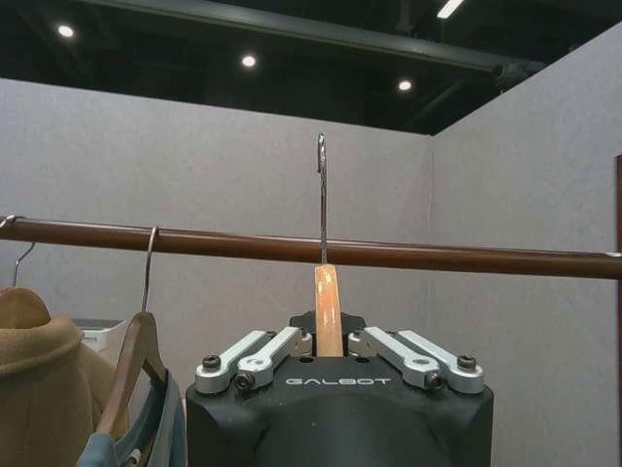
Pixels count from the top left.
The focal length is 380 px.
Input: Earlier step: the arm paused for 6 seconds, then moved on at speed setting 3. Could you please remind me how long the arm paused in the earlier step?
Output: 6 seconds
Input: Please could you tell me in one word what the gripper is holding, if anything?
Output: Hanger
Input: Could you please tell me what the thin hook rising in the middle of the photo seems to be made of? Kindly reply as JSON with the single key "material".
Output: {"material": "metal"}
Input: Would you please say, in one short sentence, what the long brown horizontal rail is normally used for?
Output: It is normally used for hanging up clothes.
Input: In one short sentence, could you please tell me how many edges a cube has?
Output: A cube has twelve edges.
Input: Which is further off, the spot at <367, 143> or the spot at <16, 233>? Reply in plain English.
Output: The farther one is the spot at <367, 143>.
